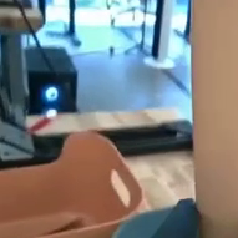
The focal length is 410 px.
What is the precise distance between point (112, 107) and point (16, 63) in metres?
1.369

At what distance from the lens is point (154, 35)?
12.893ft

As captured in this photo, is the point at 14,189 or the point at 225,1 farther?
the point at 14,189

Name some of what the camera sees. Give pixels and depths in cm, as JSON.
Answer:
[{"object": "orange-handled utensil", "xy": [237, 80], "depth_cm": 7.9}]

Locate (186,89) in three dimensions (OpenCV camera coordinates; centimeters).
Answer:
(57.3, -25.2, 341.2)

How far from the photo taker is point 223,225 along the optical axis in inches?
3.59

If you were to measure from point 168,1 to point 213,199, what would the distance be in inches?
152.49

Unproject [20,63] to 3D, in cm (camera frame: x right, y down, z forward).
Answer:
(-36.3, -20.5, 166.6)

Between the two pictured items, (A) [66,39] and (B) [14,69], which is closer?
(B) [14,69]

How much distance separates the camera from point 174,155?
0.723 metres

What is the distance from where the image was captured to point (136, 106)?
3.026m

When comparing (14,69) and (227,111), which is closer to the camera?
(227,111)

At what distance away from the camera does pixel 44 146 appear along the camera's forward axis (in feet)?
2.240

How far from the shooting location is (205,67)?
0.081m

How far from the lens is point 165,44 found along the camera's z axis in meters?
3.897

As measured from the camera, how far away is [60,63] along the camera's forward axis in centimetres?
222.8

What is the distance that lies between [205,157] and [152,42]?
13.104 feet
